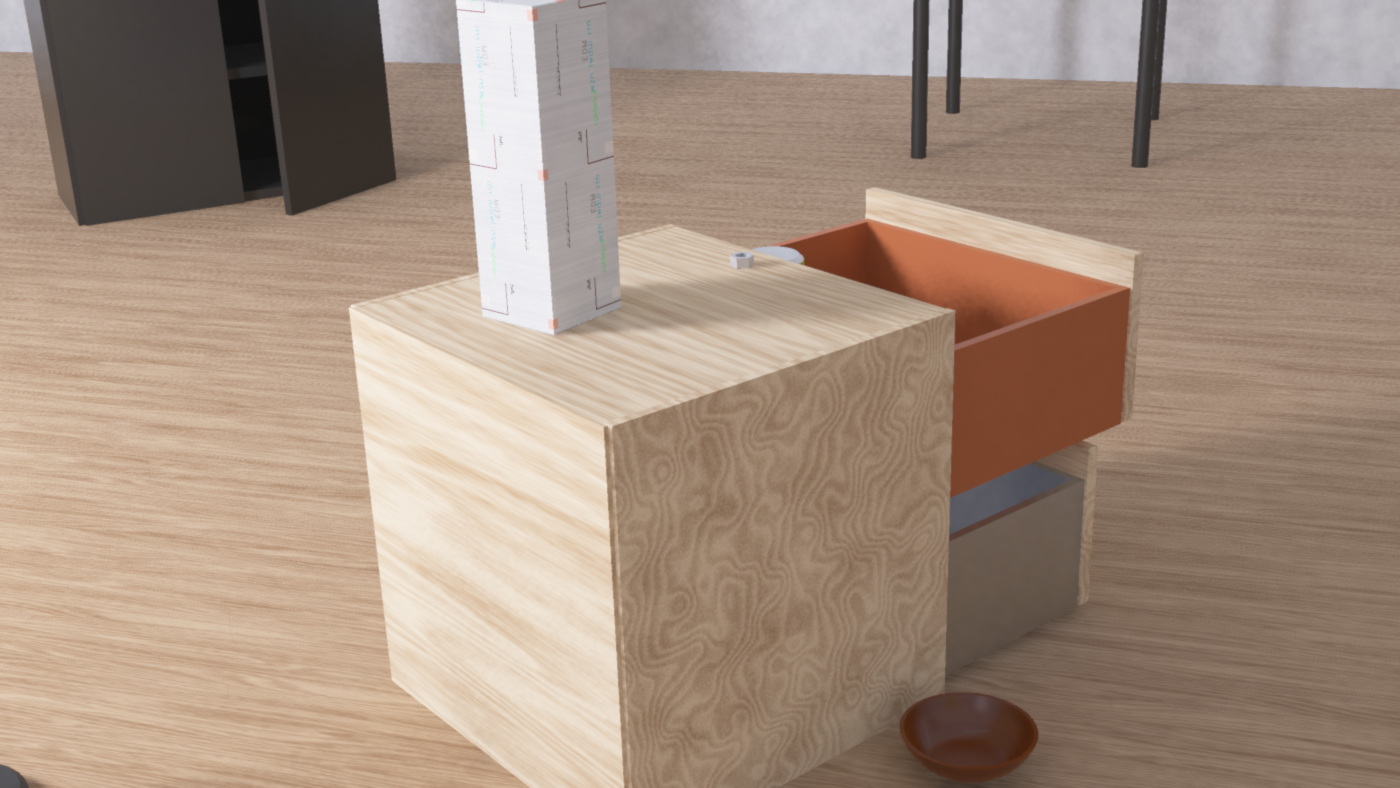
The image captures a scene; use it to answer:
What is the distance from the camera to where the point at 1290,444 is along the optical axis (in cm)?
169.6

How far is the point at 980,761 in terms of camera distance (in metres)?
1.182

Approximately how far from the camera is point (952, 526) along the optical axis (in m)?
1.461

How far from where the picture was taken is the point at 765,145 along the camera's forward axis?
3026 mm

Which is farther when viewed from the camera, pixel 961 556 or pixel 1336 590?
pixel 1336 590

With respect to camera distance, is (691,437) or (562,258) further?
(562,258)

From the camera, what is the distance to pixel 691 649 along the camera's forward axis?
107.1cm

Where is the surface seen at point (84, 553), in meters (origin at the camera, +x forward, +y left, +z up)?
(1.547, 0.581, -0.151)

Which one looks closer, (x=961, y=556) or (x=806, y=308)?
(x=806, y=308)

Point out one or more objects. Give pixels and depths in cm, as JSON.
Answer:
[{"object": "nut", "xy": [742, 260], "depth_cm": 125.9}]

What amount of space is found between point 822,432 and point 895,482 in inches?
3.65

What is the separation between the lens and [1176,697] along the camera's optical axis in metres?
1.259

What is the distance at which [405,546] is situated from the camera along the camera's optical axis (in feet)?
4.046

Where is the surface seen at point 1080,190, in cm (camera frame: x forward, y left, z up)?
(266.0, -61.8, 33.0)

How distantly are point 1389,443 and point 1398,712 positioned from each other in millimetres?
530

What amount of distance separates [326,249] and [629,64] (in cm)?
147.8

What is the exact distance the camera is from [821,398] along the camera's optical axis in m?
1.087

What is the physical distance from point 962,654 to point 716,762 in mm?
266
